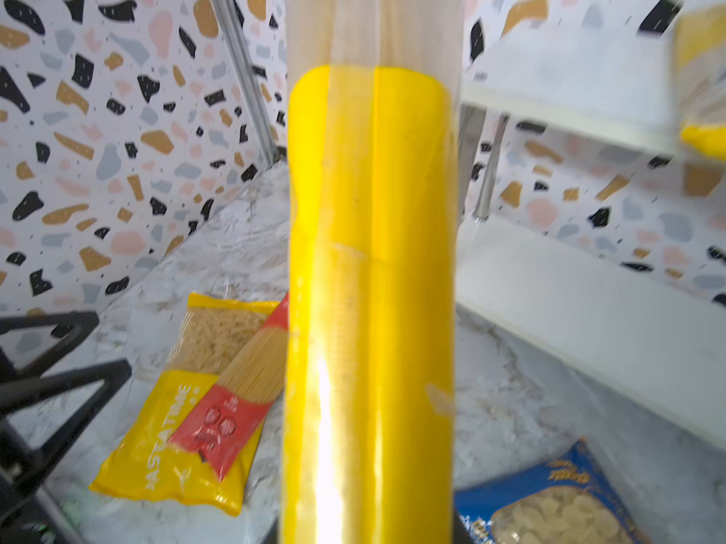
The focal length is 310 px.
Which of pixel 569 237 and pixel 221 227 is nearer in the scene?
pixel 569 237

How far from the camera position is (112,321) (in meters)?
0.573

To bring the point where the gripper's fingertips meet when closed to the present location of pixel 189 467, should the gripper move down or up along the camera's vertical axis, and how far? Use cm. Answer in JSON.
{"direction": "down", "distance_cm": 17.9}

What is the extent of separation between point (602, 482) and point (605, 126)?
35.6 cm

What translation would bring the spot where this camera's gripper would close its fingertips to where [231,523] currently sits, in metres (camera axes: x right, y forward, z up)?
(-0.165, 0.291, -0.245)

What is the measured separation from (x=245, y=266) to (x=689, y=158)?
63.1 cm

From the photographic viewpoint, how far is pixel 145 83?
22.73 inches

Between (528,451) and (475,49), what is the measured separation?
1.827 feet

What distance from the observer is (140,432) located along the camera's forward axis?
0.411m

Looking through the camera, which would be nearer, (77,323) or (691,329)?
(77,323)

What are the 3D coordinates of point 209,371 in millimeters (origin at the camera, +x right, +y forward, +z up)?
(-227, 457, -138)

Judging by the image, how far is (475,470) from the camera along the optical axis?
398 mm

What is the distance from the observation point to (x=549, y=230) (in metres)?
0.603

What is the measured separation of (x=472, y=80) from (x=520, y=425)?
16.24 inches

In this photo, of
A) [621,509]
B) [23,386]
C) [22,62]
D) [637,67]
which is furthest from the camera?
[22,62]

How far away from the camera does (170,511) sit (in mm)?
398

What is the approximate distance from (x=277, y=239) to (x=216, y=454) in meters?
0.399

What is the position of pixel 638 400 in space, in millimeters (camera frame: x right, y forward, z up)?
(349, 382, -152)

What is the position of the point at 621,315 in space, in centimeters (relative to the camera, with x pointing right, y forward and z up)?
(37.8, 44.0, -6.0)

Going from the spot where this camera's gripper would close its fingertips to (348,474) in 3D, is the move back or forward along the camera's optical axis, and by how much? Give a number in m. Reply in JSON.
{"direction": "back", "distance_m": 0.041}

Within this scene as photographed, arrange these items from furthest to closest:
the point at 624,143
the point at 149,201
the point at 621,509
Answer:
the point at 149,201, the point at 621,509, the point at 624,143

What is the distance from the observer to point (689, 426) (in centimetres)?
35.9

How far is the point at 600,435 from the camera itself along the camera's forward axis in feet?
1.348

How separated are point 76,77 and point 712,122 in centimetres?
77.2

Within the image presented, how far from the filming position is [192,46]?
618 millimetres

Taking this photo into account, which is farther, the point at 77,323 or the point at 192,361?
the point at 192,361

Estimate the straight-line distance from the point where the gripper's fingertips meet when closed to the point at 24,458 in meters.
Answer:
0.224
